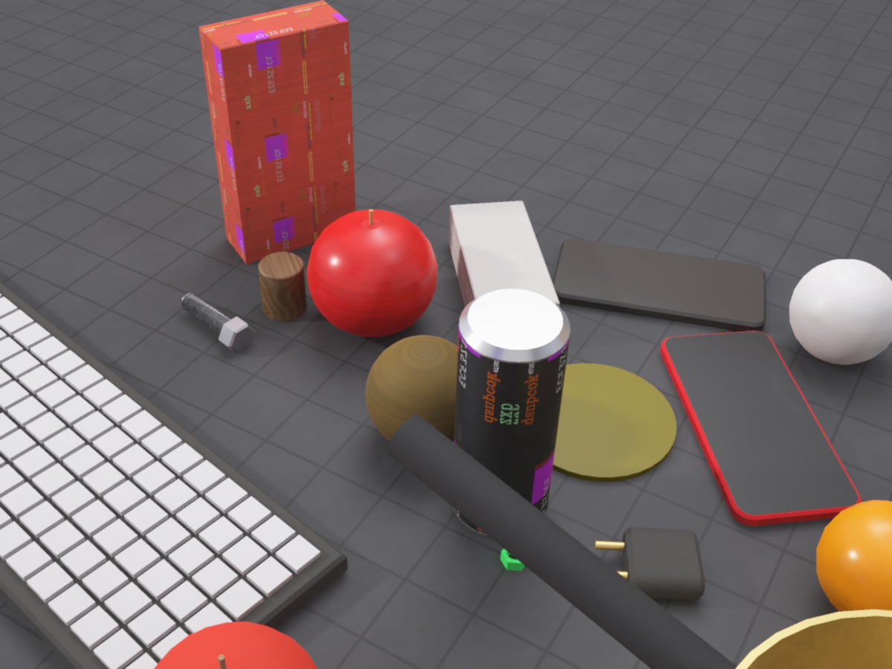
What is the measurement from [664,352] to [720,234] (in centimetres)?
15.7

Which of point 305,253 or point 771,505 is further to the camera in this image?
point 305,253

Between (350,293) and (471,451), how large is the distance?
157 millimetres

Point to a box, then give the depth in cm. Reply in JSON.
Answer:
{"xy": [281, 125], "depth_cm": 70.1}

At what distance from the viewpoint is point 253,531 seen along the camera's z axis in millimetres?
551

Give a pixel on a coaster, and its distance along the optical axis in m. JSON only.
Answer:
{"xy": [611, 424], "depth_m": 0.635}

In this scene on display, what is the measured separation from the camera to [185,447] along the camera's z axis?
0.59m

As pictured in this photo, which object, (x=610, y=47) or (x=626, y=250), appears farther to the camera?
(x=610, y=47)

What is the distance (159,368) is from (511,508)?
0.31 m

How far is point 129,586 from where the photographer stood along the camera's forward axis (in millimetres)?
523

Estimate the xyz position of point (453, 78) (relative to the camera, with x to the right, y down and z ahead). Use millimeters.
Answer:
(6, -234, 975)

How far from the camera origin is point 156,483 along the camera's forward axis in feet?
1.89

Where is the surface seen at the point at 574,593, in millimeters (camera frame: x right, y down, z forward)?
(51, 104, 428)

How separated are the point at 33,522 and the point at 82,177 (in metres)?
0.36

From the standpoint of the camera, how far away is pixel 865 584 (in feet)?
1.65

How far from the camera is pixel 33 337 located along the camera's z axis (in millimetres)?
663

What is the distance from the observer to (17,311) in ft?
2.23

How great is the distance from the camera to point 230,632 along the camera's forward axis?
1.458 ft

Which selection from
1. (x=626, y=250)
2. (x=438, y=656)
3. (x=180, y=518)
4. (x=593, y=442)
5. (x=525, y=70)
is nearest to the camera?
(x=438, y=656)
